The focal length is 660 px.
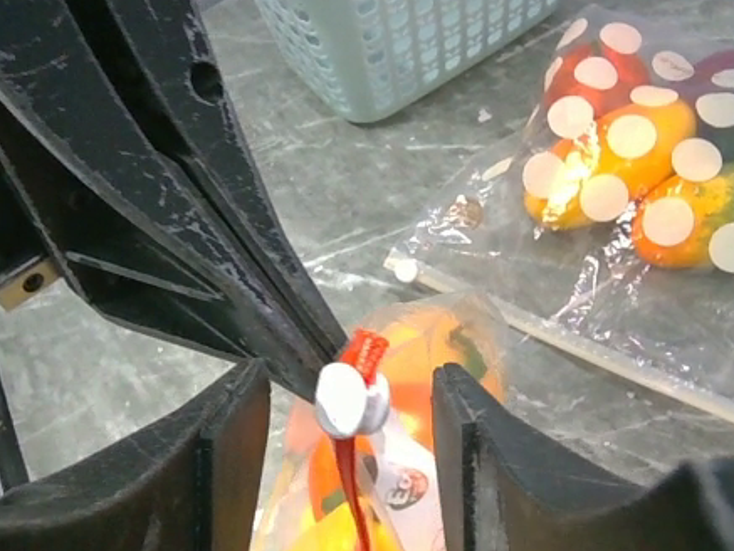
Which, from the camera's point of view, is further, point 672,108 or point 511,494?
point 672,108

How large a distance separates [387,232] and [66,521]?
45.1 cm

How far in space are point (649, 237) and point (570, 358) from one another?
0.296ft

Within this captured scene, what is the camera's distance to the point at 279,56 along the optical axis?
0.630 m

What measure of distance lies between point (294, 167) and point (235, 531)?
0.463 meters

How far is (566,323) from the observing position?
43.0 cm

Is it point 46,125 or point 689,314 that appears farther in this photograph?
point 689,314

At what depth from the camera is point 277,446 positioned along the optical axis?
428mm

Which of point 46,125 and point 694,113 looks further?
point 694,113

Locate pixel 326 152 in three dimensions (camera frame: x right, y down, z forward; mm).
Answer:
(-34, -103, 558)

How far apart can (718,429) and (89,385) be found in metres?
0.421

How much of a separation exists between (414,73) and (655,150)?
202 millimetres

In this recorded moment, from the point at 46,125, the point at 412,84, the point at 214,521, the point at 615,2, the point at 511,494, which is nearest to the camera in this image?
the point at 511,494

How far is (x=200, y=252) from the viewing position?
0.470 ft

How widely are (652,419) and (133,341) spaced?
363 millimetres

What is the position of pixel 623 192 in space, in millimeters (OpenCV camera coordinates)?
(163, -52, 416)

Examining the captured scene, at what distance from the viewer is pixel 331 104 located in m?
0.561

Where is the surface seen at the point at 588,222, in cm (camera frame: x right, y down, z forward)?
(14.4, -3.4, 42.7)

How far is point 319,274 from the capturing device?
0.494 m

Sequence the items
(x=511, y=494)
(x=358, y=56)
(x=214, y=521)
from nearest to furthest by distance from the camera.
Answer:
(x=511, y=494), (x=214, y=521), (x=358, y=56)

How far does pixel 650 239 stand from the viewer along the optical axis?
0.409 meters

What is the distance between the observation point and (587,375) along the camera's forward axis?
412mm

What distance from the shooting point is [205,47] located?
14.5 centimetres
